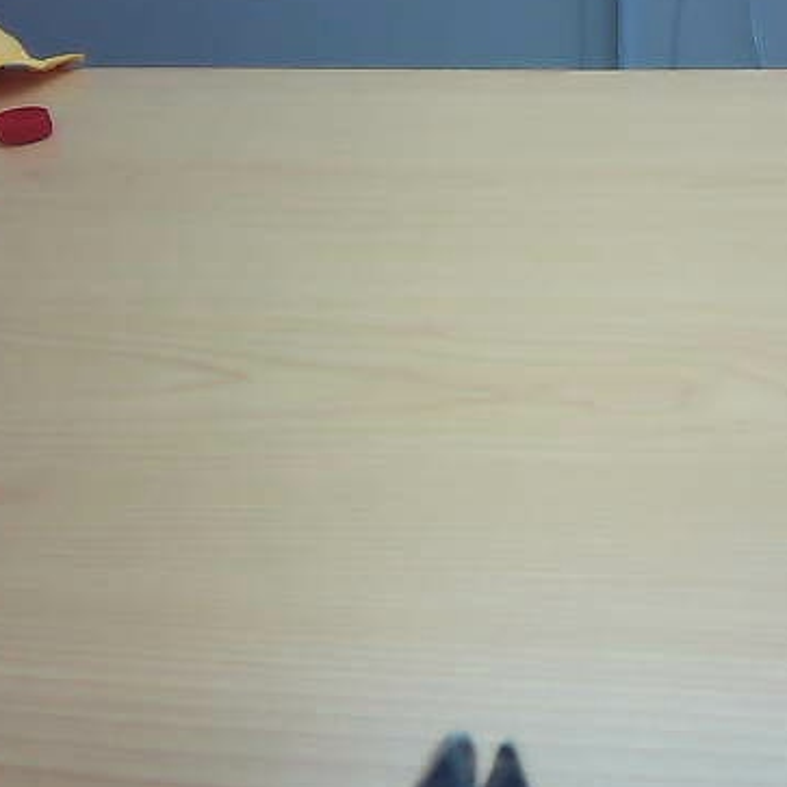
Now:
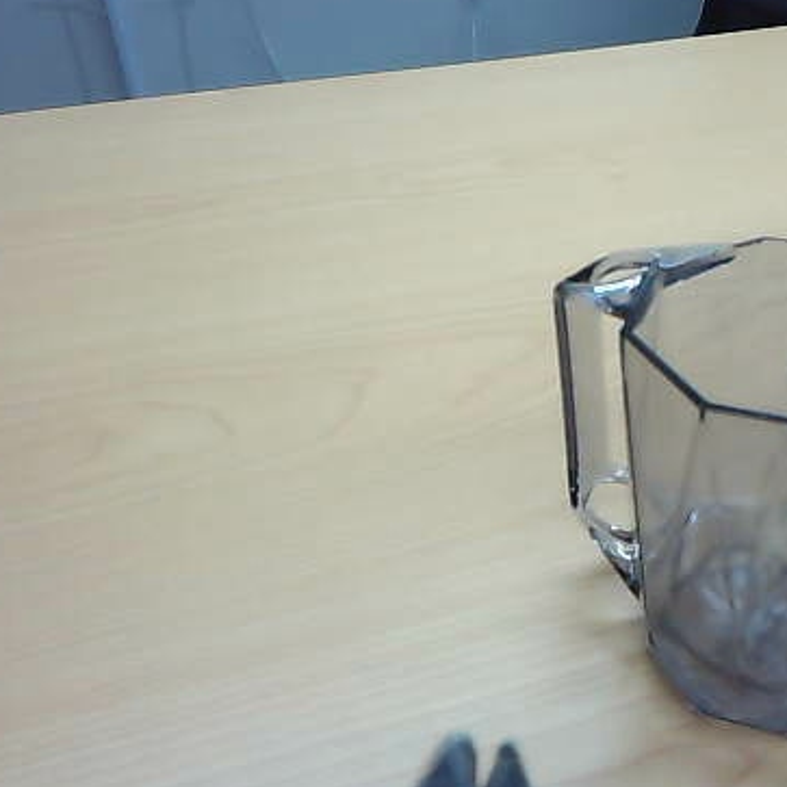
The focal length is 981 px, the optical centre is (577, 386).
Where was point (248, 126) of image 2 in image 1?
out of view
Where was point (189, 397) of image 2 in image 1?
[763, 370]
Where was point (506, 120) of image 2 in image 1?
out of view
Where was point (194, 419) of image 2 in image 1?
[769, 392]
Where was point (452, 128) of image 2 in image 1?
out of view
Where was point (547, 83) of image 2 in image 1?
out of view
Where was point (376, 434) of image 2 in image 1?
out of view
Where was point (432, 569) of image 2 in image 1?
out of view
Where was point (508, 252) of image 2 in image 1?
out of view
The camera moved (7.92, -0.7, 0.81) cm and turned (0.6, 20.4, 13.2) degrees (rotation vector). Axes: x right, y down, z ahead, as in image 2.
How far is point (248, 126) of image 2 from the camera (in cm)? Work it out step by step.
Same point in image 1: out of view, so can't triangulate
Estimated depth: about 60.5 cm
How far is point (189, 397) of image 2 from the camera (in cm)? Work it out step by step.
Same point in image 1: (763, 370)
Lens distortion: small
Corrected for the turn = (763, 370) rotated by (-0.6, -20.4, -13.2) degrees = (406, 379)
Disparity in x = 406 - 189 = 217 px
Pixels from centre = 406 - 577 = -171 px
Depth = (focal length * move right - pixels from centre * move ahead) / disparity = (981 * 7.92 - (-171) * 0.81) / 217 = (7769.52 - (-138.51)) / 217 = 7908.03 / 217 = 36.4 cm
